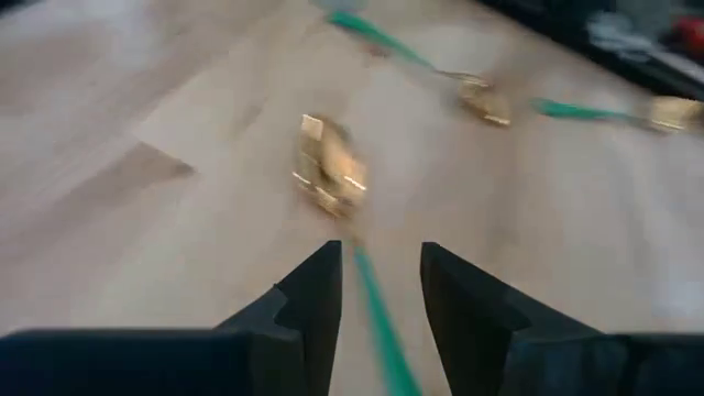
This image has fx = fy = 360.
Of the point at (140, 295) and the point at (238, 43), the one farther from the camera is the point at (238, 43).
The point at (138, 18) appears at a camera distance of 229 millimeters.
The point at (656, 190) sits 312 millimeters from the camera.
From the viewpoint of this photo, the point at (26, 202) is 145 millimeters away.
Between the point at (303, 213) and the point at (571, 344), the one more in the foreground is the point at (571, 344).
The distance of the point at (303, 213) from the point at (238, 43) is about 141 millimeters.
